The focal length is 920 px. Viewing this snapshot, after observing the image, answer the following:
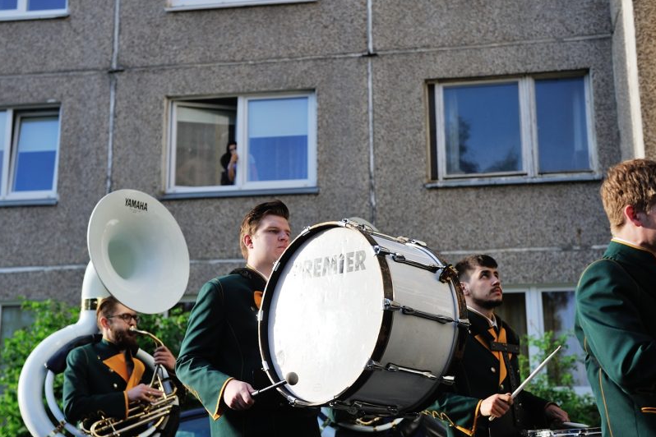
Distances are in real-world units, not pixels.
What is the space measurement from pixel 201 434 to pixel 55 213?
6.19 meters

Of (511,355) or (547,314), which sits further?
(547,314)

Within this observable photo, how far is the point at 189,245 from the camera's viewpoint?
482 inches

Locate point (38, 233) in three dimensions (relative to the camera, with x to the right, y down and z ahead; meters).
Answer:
(-3.96, 0.21, 12.46)

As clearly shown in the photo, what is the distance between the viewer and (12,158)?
13.1 meters

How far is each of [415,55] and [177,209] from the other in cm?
379

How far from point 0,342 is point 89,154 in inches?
114

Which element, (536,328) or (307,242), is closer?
(307,242)

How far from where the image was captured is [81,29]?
42.7 feet

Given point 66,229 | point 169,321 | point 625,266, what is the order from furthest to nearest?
point 66,229
point 169,321
point 625,266

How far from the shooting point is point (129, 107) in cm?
1266

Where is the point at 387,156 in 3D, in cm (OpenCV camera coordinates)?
(78, -81, 1199)

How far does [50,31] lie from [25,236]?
300cm

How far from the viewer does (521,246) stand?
11.6 m

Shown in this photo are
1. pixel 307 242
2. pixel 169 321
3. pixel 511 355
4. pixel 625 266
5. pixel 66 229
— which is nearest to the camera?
pixel 625 266

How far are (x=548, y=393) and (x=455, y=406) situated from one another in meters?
5.29

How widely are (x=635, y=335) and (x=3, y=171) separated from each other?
11.5 m

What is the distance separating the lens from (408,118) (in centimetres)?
1207

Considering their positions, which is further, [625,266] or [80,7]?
[80,7]

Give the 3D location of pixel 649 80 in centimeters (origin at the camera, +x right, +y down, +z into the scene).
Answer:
(334, -143, 960)

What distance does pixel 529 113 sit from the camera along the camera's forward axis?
1209cm

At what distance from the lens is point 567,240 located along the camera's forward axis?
37.9ft

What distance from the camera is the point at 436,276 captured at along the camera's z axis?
3.90 metres
